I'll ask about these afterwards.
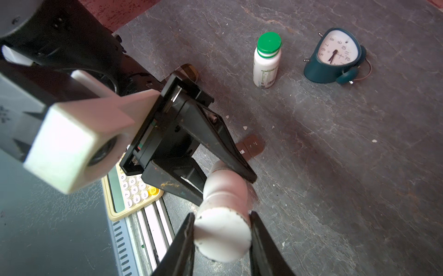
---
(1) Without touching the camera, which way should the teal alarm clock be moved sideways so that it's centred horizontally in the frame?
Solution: Left.
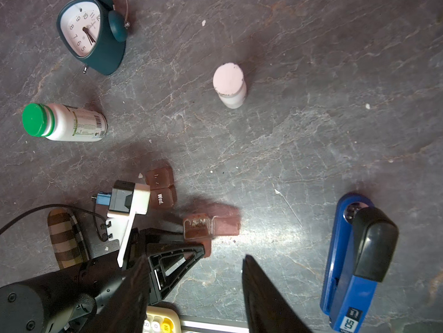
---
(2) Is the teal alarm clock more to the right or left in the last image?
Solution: Left.
